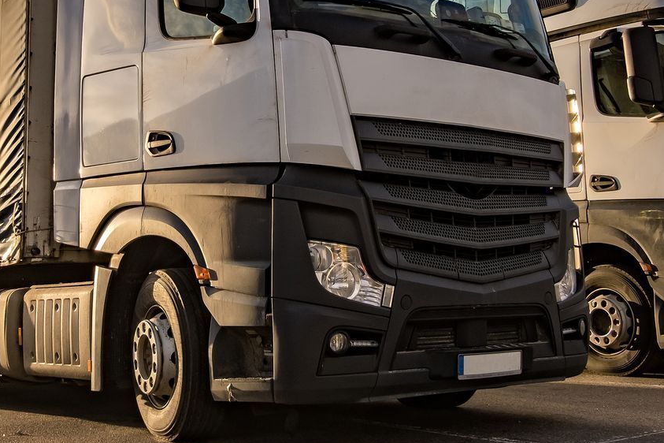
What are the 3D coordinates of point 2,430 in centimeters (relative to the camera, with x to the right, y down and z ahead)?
(-220, 139, 715)

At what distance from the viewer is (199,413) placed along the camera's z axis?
19.8 ft

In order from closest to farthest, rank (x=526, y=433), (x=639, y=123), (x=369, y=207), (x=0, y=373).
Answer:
(x=369, y=207), (x=526, y=433), (x=0, y=373), (x=639, y=123)

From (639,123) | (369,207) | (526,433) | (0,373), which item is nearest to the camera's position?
(369,207)

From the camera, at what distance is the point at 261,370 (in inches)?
220

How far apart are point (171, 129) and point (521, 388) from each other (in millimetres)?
4462

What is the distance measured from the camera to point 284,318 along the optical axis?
17.8 ft

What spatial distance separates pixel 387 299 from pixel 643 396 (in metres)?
3.63

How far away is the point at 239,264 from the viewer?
18.3 feet

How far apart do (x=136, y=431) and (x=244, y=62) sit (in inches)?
103

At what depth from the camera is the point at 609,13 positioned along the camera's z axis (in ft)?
32.1

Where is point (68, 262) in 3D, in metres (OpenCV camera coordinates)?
(-1.81, 0.28, 7.31)

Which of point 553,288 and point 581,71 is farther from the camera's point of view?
point 581,71

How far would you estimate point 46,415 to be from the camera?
7.99 meters

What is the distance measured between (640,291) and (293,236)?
514 cm

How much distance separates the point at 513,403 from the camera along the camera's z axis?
8.16 m

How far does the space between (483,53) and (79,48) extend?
272cm

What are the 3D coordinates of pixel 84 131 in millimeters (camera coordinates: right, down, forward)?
(-1626, -592, 6946)

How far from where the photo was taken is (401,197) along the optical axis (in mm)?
5689

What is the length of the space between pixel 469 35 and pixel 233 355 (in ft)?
7.43

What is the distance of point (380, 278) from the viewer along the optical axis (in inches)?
219

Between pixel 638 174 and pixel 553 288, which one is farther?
pixel 638 174

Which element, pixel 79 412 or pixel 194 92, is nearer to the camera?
pixel 194 92
